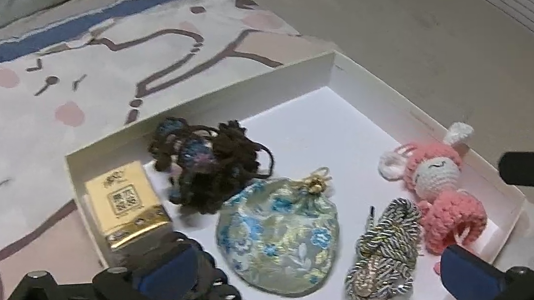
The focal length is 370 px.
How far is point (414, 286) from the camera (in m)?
0.283
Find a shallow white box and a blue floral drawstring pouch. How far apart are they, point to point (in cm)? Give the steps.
Shallow white box: at (372, 85), depth ≈ 39.9 cm
Blue floral drawstring pouch: at (281, 236), depth ≈ 25.9 cm
Difference across the image ≈ 16.2 cm
Depth difference = 39.9 - 25.9 = 14.0 cm
Straight-line distance = sqrt(difference across the image^2 + depth difference^2) = sqrt(16.2^2 + 14.0^2) = 21.4 cm
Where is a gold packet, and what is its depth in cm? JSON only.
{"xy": [126, 204], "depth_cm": 25.0}
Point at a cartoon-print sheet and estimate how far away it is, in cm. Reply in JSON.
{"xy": [23, 107], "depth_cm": 31.1}
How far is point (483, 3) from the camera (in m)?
0.859
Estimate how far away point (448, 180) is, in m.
0.313
